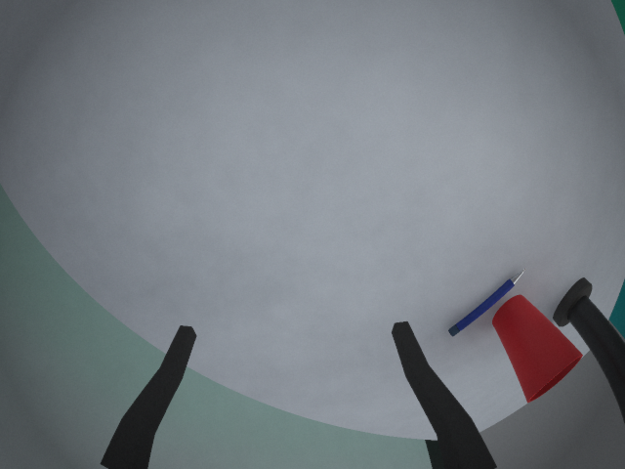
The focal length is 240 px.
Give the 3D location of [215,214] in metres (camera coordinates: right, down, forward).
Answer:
(-0.063, -0.013, 0.150)

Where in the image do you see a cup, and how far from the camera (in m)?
[533,347], 0.145 m

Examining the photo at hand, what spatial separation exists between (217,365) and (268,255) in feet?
0.552

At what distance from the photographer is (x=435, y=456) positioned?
3.240 feet

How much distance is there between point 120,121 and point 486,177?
0.844 feet

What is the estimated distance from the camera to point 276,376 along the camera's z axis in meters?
0.243

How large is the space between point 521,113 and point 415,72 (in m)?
0.095

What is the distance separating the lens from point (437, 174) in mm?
141

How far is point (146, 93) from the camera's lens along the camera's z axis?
11.0cm

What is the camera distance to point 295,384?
9.93 inches

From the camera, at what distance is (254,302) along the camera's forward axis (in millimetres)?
186

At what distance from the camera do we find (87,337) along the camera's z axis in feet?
0.854

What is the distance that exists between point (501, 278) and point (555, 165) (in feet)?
0.399

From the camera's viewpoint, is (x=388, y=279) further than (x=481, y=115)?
Yes

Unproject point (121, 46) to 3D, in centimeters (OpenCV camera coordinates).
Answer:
(-12.5, -12.3, 9.0)

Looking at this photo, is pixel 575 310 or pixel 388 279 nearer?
pixel 388 279

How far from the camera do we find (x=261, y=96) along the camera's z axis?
0.118m

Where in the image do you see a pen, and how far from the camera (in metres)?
[485, 305], 0.194 metres
